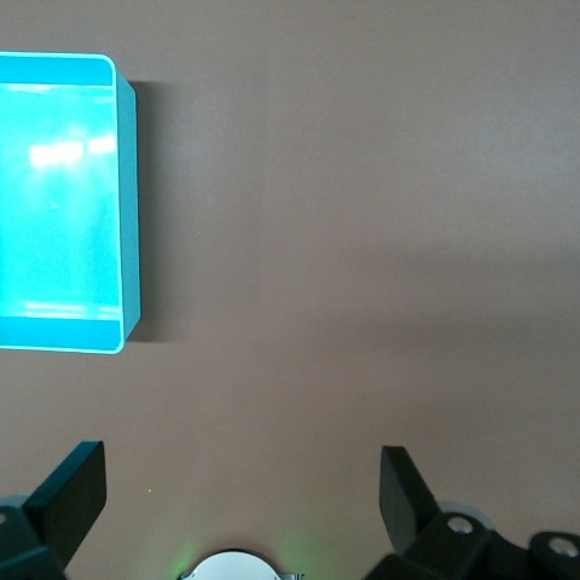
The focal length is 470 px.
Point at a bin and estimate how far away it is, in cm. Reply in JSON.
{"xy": [16, 199], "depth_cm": 59.7}
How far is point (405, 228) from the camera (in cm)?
60.5
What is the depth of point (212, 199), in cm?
60.0
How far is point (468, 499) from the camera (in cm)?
68.7
